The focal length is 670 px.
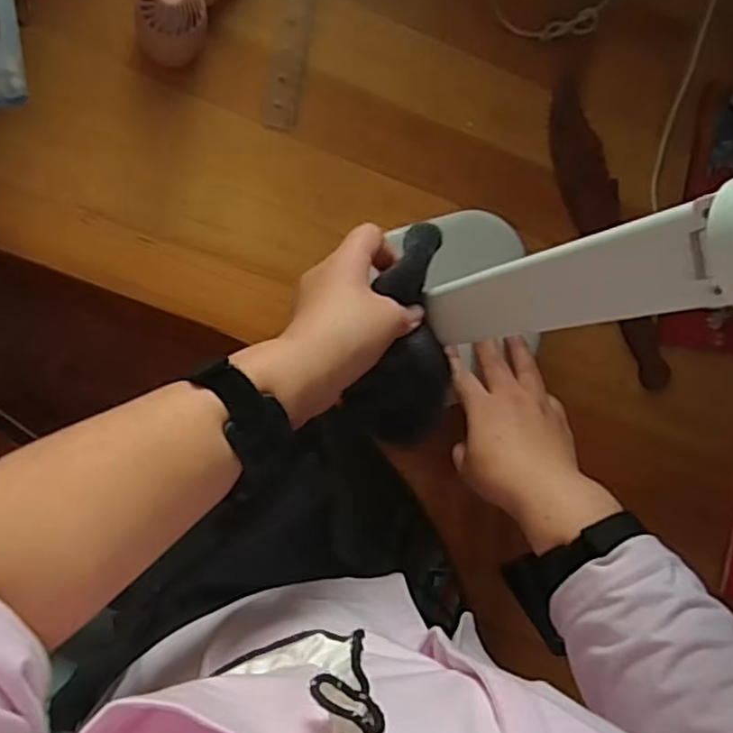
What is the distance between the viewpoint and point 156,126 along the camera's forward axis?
0.546 meters

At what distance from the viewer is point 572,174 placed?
24.28 inches

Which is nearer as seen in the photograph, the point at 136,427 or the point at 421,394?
the point at 136,427

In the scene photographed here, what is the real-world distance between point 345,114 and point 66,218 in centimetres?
24.1

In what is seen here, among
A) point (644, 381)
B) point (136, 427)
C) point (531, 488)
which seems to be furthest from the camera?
point (644, 381)

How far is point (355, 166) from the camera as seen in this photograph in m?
0.585

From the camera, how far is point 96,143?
53.2 cm

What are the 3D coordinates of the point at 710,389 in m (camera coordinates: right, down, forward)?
(0.300, 0.027, 0.639)

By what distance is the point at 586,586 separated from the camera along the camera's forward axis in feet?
1.311

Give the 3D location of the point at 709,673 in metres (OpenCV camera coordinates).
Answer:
(0.173, 0.159, 0.346)

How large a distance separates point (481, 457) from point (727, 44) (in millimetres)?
420

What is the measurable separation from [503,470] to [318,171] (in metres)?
0.290

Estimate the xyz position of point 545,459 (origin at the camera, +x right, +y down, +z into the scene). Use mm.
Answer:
(118, 67, 466)

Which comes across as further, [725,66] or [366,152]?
[725,66]

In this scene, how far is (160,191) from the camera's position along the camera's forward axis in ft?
1.798

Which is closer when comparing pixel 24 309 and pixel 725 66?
pixel 725 66

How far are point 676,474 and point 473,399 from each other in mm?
246

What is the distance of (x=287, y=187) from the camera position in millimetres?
573

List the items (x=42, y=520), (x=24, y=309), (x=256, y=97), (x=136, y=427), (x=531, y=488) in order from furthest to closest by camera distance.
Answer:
(x=24, y=309)
(x=256, y=97)
(x=531, y=488)
(x=136, y=427)
(x=42, y=520)

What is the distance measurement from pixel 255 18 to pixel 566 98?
26.0 cm

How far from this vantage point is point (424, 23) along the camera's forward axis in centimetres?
59.2

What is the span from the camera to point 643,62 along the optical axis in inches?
25.37

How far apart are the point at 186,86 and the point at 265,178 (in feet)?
0.303
